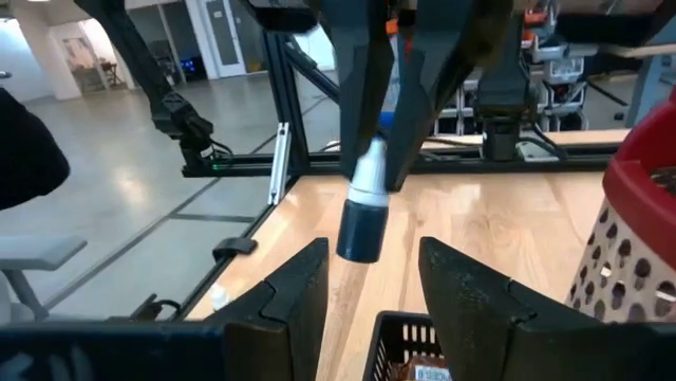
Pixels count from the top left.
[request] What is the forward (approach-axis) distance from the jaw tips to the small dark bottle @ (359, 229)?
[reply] In the gripper's forward direction, the gap from the tips to the small dark bottle @ (359, 229) measures 2.5 cm.
